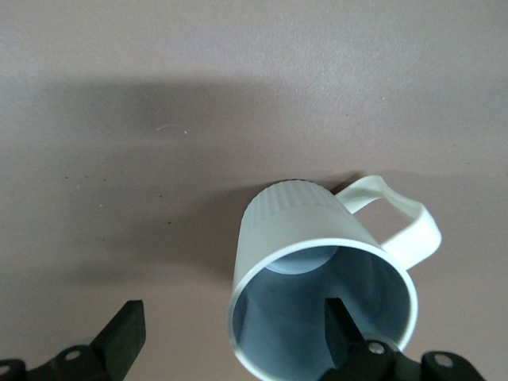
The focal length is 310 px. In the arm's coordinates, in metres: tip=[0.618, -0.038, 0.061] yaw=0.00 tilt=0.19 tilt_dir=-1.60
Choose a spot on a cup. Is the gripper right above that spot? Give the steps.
Cup: at (278, 293)
Going straight down, the gripper lands at: (235, 303)
Gap right in the picture ~ 0.026 m
Gap up in the picture ~ -0.023 m (measured parallel to the ground, though from here the point appears above the landing spot)
Picture right, in the arm's axes = (cos(yaw), sin(yaw)) = (cos(0.00), sin(0.00)) = (1.000, 0.000)
Picture up, in the arm's axes = (-sin(yaw), cos(yaw)) = (0.000, 1.000)
Move = gap right * picture right + gap up * picture up = 0.026 * (1.000, 0.000) + (-0.023) * (0.000, 1.000) = (0.026, -0.023) m
Target = tip + move = (0.618, -0.038) + (0.026, -0.023) = (0.644, -0.061) m
Distance to move = sqrt(0.026**2 + (-0.023)**2) = 0.035 m
Lined up (within 0.02 m)? 0.035 >= 0.02, so no
